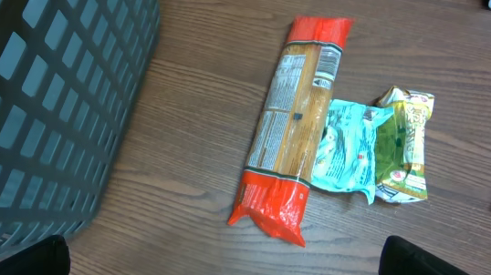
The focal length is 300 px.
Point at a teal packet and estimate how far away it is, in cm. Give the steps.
Location: (342, 173)
Opposite edges: (341, 191), (361, 104)
Size in the image = √((361 − 341)² + (191 − 104)²) = 89 px
Physical size ≈ 10.9 cm
Depth = focal length × physical size / size in the image = 300 × 10.9 / 89 = 36.7 cm
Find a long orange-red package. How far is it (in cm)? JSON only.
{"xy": [274, 188], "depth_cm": 32.6}
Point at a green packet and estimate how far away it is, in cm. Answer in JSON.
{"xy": [402, 185], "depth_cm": 31.3}
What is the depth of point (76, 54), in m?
0.225
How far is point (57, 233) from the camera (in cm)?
26.9
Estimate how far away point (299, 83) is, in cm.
36.3
